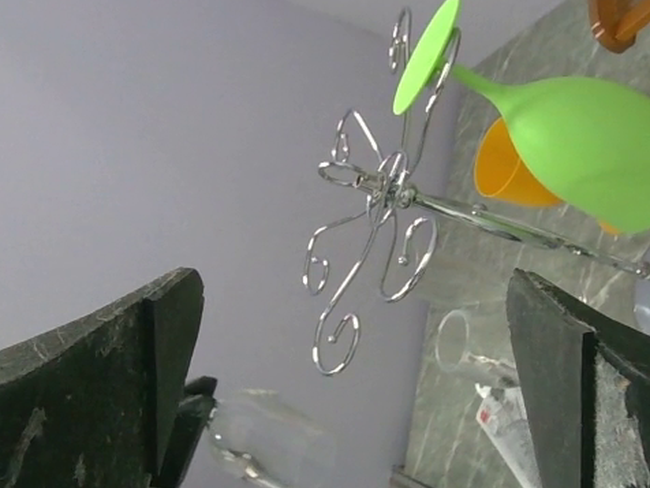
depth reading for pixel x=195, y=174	36.1 in
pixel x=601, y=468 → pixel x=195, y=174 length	34.4 in
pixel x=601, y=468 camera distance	3.4 in
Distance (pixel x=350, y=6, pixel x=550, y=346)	38.0 in
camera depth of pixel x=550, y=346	4.3 in
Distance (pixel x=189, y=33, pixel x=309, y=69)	7.9 in
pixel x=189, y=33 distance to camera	37.1 in
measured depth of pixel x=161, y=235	35.0 in
